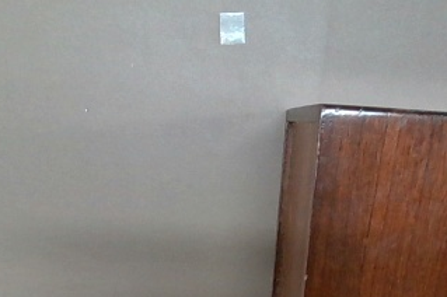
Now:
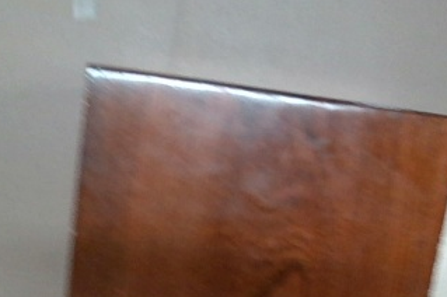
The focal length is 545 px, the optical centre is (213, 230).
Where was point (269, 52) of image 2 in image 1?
[424, 63]
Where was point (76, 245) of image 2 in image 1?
[309, 290]
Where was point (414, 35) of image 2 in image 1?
out of view
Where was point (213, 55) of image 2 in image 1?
[366, 70]
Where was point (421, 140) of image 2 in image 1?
out of view
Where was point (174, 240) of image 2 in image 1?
[411, 278]
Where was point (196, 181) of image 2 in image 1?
[434, 216]
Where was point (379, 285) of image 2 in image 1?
out of view
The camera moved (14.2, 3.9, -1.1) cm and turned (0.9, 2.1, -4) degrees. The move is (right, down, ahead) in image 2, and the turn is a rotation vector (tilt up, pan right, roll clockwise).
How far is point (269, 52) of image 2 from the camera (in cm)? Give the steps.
Same point in image 1: (424, 63)
Lens distortion: small
Without the rotation = (424, 63) rotated by (-0.9, -2.1, 4) degrees = (411, 89)
Disparity in x = 411 - 269 = 142 px
Pixels from centre = 411 - 213 = 198 px
Depth = (focal length * move right - pixels from centre * move ahead) / disparity = (545 * 14.2 - 198 * (-1.1)) / 142 = (7739 - (-217.8)) / 142 = 7956.8 / 142 = 56.0 cm
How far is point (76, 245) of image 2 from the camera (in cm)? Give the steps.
Same point in image 1: (309, 290)
Lens distortion: small
Without the rotation = (309, 290) rotated by (-0.9, -2.1, 4) degrees = (284, 304)
Disparity in x = 284 - 76 = 208 px
Pixels from centre = 284 - 213 = 71 px
Depth = (focal length * move right - pixels from centre * move ahead) / disparity = (545 * 14.2 - 71 * (-1.1)) / 208 = (7739 - (-78.1)) / 208 = 7817.1 / 208 = 37.6 cm
